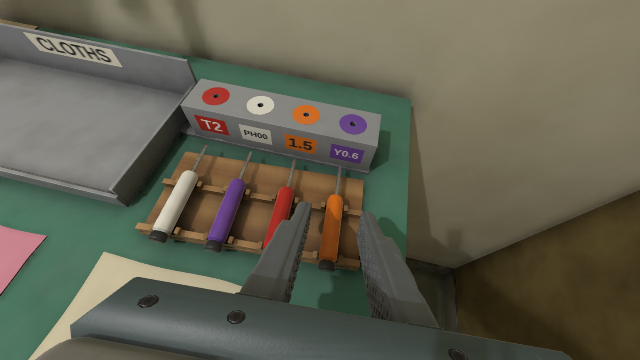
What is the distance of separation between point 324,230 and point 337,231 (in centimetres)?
1.2

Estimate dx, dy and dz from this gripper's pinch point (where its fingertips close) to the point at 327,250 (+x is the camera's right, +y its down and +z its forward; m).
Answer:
(-0.006, 0.027, 0.006)

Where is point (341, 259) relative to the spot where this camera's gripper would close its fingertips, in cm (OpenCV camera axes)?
(0.7, 3.7, 1.2)

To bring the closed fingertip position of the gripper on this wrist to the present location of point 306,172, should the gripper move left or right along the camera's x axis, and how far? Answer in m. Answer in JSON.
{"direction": "left", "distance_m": 0.028}

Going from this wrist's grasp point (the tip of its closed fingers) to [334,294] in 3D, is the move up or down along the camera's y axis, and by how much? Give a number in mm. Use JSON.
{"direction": "down", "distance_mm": 69}

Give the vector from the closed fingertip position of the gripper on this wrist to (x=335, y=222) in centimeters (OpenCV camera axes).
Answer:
(0.2, 0.5, 2.0)

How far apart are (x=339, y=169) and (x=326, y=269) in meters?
0.105

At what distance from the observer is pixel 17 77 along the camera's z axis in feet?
1.101

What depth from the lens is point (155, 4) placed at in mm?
348

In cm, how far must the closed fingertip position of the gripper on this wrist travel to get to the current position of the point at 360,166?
9.9

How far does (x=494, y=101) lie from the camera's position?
1.168ft

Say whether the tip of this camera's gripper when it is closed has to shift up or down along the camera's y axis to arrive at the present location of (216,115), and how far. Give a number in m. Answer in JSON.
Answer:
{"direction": "up", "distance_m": 0.103}

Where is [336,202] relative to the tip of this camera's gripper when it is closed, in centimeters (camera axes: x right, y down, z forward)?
(0.4, -1.2, 3.1)

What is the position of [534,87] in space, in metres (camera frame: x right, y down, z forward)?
(0.286, -0.123, 0.327)

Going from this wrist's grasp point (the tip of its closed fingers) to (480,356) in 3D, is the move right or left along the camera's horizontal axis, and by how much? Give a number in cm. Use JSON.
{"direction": "right", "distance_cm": 3.0}

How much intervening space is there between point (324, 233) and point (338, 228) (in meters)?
0.014

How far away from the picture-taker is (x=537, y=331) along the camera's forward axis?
0.561 meters

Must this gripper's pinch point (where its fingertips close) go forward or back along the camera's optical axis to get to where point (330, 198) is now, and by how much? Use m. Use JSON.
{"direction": "forward", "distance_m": 0.035}

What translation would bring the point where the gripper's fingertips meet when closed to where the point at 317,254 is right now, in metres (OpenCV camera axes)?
(-0.014, 0.034, 0.019)

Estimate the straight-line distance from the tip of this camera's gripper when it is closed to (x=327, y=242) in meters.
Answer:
0.024
